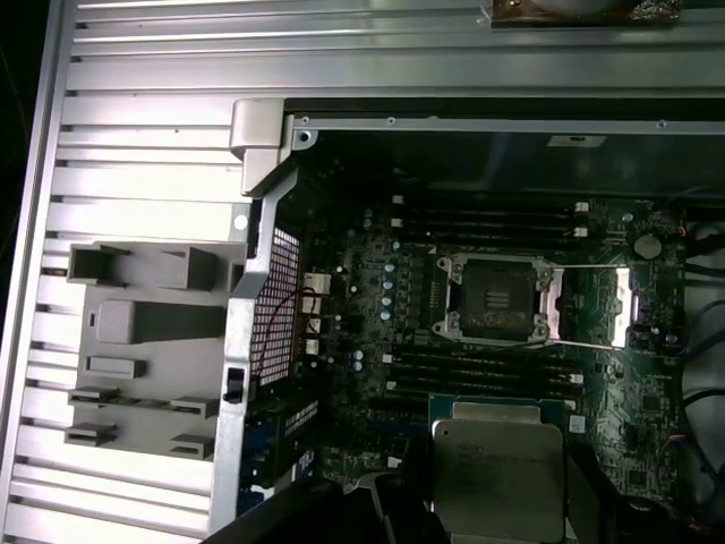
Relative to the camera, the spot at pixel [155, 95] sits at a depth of 450 mm.
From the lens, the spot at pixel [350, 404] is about 371 mm away.
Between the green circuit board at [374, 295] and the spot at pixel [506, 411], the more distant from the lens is the green circuit board at [374, 295].
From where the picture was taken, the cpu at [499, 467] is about 148 mm away.
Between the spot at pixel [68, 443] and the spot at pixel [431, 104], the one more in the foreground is the spot at pixel [431, 104].
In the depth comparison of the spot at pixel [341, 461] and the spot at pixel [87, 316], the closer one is the spot at pixel [341, 461].
